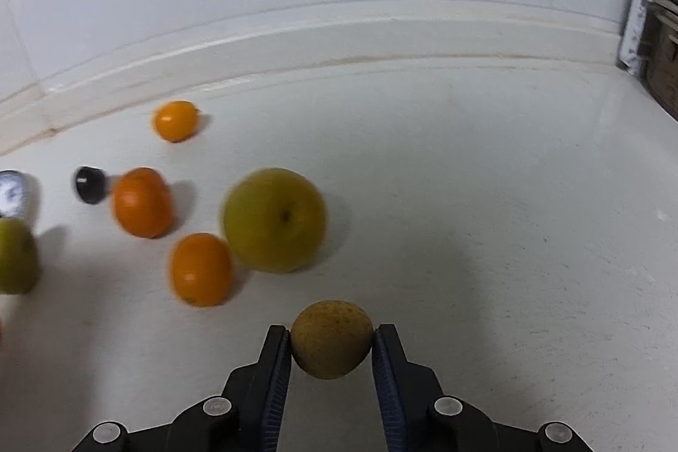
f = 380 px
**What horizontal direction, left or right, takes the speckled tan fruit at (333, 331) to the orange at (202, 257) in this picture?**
left

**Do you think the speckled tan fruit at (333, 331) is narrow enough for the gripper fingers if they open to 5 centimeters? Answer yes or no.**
yes

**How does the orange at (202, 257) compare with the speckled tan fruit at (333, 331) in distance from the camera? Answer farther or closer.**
farther

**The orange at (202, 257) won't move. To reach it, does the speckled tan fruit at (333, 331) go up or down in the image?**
up

